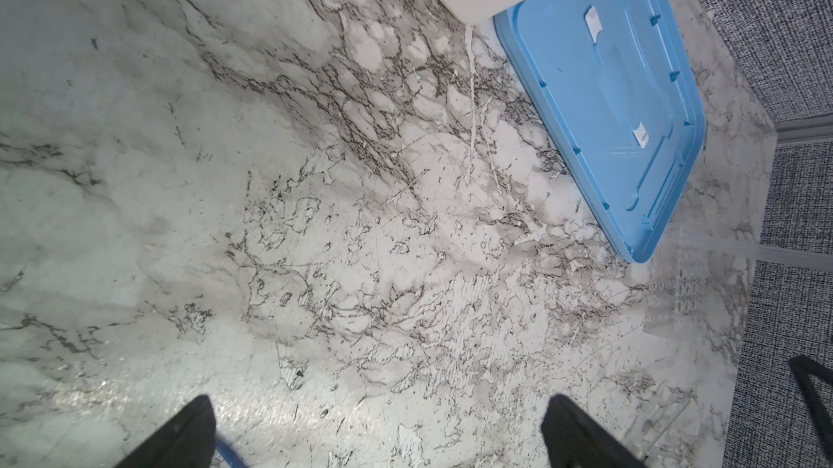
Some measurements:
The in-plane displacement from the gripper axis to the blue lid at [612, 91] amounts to 10.3 inches to the right and 1.7 inches up.
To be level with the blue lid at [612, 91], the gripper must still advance 12.7 inches.
